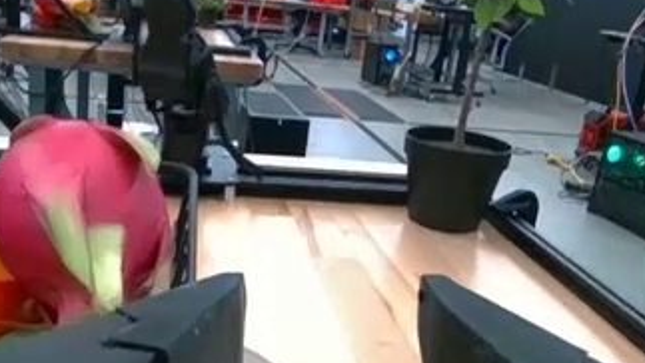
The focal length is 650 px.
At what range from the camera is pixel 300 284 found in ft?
1.856

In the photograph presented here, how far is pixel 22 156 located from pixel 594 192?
12.576 feet

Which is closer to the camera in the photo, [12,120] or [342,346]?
[342,346]

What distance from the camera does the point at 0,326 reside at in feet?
0.905

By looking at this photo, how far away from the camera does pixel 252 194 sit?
2.528 ft

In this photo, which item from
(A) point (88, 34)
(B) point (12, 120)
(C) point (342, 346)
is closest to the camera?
(C) point (342, 346)

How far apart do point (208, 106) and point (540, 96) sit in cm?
511.4

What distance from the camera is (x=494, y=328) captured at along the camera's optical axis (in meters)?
0.087

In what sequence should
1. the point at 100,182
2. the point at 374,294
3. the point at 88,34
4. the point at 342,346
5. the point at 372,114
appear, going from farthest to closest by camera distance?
the point at 372,114 > the point at 88,34 > the point at 374,294 > the point at 342,346 > the point at 100,182

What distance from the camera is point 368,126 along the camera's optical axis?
3860mm

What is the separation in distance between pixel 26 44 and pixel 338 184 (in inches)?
54.95

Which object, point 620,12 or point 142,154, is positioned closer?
point 142,154

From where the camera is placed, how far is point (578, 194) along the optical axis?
400.9 centimetres

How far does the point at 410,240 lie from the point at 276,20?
181.32 inches

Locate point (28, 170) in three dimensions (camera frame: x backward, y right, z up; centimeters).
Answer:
(-27.8, -13.1, 0.5)

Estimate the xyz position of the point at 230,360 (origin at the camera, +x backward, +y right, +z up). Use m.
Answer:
(-0.090, -0.013, -0.025)

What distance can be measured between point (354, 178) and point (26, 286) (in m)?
0.595

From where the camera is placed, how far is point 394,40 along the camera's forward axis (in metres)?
5.115

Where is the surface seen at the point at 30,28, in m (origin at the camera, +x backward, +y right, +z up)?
(-2.022, -0.939, 0.491)

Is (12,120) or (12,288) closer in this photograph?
(12,288)

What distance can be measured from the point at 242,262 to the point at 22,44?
153.8 cm

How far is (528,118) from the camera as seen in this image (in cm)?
502.7

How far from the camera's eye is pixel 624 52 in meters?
3.752
